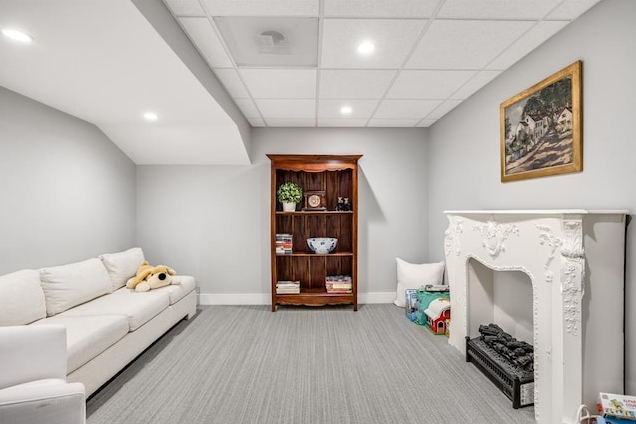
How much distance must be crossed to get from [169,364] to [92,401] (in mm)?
577

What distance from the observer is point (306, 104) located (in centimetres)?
334

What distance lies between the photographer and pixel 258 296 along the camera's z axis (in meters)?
4.26

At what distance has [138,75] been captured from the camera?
2.16 m

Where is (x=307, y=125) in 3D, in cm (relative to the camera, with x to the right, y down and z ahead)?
(-14, -120, 417)

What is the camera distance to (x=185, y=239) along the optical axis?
13.9 feet

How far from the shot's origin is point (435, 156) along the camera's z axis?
4087 millimetres

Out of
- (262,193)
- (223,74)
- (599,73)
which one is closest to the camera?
(599,73)

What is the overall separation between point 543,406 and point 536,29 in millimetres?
2386

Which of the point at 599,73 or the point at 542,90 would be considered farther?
the point at 542,90

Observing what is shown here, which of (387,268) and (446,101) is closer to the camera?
(446,101)

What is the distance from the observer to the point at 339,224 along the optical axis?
4269 mm

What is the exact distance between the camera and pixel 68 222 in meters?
3.01

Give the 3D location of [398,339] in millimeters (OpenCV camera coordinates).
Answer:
(818, 1293, 3054)

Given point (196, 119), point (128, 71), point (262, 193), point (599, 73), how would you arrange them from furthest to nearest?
1. point (262, 193)
2. point (196, 119)
3. point (128, 71)
4. point (599, 73)

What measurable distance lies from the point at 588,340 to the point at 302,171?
334 cm

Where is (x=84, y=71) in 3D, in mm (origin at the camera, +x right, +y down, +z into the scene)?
(-1613, -971, 2087)

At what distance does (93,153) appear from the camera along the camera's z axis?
11.1 ft

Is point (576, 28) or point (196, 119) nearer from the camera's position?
point (576, 28)

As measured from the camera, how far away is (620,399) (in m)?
1.56

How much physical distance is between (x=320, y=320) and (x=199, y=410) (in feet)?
5.90

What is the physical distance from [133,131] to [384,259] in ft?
11.8

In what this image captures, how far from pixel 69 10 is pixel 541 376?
3252mm
